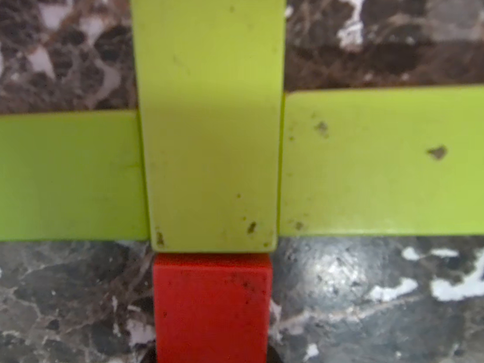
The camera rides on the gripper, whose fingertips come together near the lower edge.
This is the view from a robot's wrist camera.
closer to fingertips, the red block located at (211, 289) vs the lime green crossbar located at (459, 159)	the red block
